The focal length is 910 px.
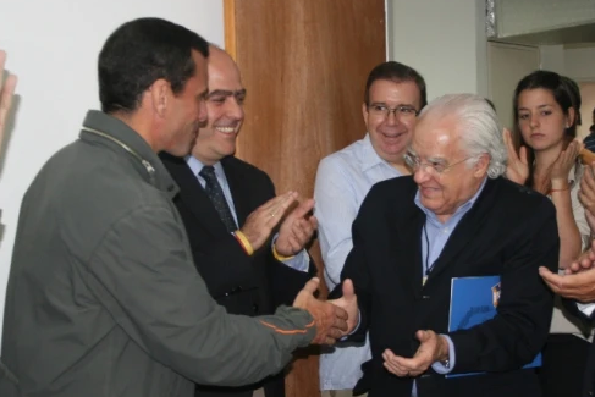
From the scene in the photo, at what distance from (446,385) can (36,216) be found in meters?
1.20

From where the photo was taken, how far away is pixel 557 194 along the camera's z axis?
3352 millimetres

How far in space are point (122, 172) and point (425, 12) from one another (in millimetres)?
6761

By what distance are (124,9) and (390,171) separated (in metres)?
1.09

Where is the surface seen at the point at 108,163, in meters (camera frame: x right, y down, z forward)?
(-0.39, -0.07, 1.92)

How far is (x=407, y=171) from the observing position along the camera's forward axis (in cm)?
346

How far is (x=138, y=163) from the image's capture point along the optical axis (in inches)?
78.5

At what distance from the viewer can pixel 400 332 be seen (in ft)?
8.34

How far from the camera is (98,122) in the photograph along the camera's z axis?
2.03 meters

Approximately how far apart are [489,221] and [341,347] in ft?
3.05

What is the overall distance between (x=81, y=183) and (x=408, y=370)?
993 millimetres

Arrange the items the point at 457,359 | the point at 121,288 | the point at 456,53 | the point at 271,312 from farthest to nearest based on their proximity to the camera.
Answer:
the point at 456,53
the point at 271,312
the point at 457,359
the point at 121,288

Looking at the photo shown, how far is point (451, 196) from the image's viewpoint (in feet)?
8.36

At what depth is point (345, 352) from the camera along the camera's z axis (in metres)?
3.25

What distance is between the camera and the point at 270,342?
6.76ft

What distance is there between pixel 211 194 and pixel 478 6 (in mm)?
5919

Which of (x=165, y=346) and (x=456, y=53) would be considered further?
(x=456, y=53)

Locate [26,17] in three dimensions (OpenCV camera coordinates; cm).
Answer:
(-77, -51, 264)

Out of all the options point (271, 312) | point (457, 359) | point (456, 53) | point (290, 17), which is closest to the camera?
point (457, 359)

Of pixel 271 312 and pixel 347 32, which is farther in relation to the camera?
pixel 347 32

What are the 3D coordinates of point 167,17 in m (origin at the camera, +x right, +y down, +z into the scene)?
(-0.45, -0.62, 3.17)

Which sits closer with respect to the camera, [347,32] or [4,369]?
[4,369]

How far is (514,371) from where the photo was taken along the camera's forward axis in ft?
8.35
